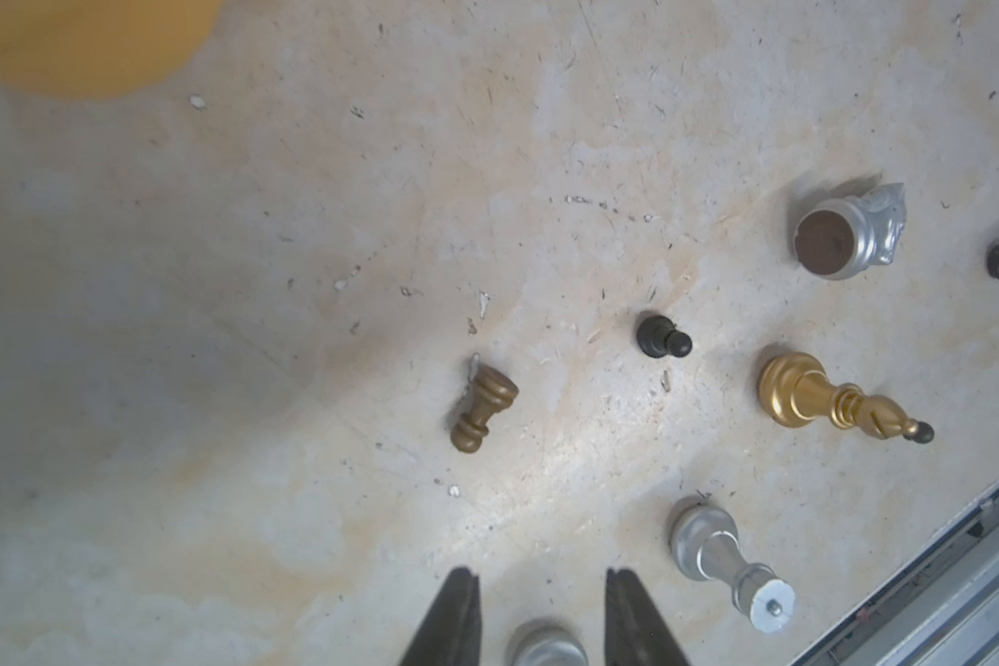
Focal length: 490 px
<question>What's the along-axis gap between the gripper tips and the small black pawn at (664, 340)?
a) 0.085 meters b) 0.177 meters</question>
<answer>a) 0.085 meters</answer>
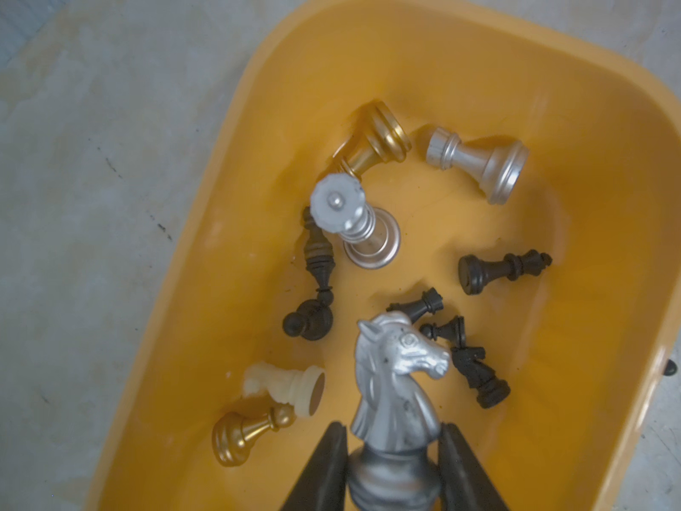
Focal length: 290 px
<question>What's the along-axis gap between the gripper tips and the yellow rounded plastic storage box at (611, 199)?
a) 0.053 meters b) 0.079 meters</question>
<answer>a) 0.053 meters</answer>
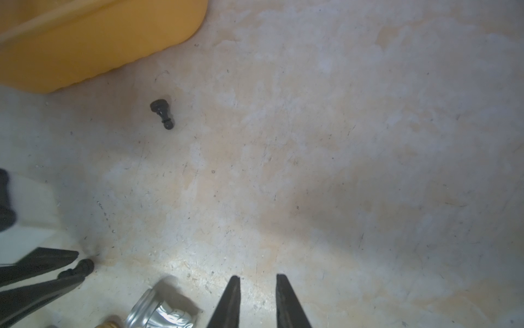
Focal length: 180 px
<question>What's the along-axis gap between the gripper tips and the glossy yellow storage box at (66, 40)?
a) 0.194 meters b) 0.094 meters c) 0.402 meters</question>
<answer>b) 0.094 meters</answer>
